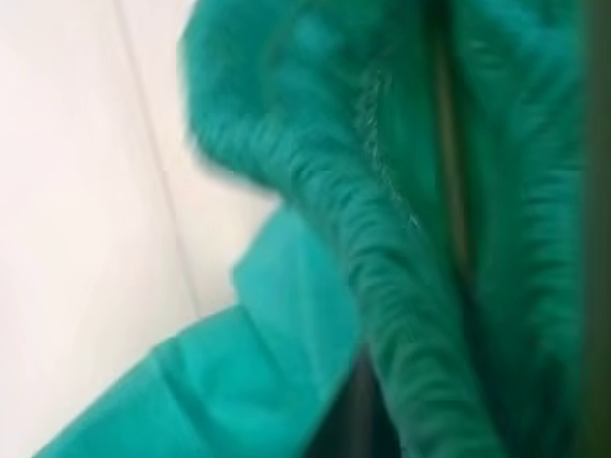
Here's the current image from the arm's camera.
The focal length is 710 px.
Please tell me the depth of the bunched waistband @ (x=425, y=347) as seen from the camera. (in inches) approximately 2.4 inches
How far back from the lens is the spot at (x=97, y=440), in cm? approximately 12.9 centimeters
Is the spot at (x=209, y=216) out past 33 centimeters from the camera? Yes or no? no
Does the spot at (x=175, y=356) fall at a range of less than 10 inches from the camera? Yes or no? yes
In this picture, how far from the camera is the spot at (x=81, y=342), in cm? approximately 22.8 centimeters
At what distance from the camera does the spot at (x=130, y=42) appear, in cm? approximately 22.7 centimeters
